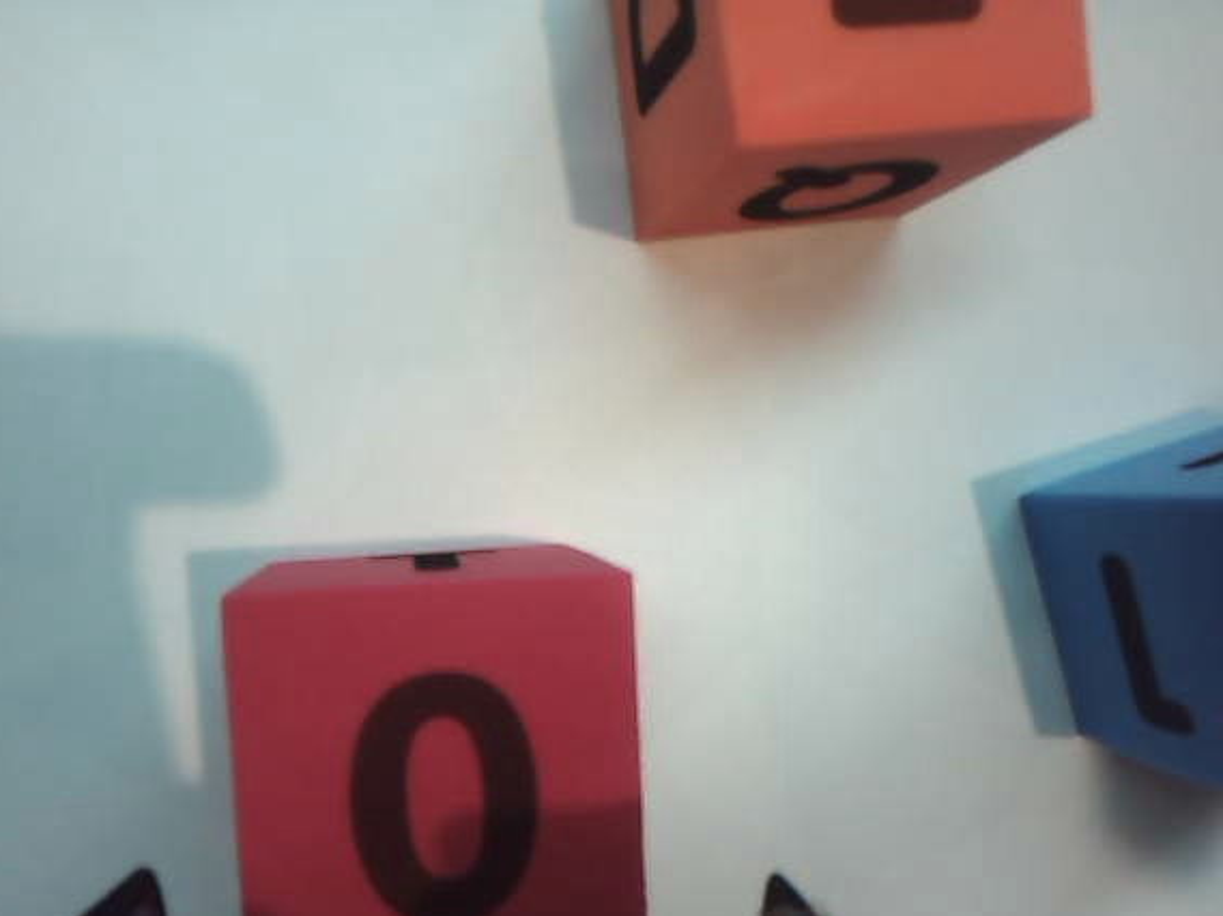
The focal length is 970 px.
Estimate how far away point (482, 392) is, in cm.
17.0
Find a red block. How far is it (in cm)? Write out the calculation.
Pixel: (437, 742)
Endpoints: (234, 788), (637, 760)
Apparent size = sqrt((637 - 234)^2 + (788 - 760)^2) = 404 px
Physical size: about 5.0 cm
Distance from the camera = focal length * physical size / apparent size = 970 * 5.0 / 404 = 12.0 cm
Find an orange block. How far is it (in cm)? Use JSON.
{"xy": [772, 112], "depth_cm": 12.3}
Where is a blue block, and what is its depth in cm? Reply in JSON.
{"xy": [1125, 536], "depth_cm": 16.1}
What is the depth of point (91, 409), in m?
0.160
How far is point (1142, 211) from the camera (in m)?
0.188
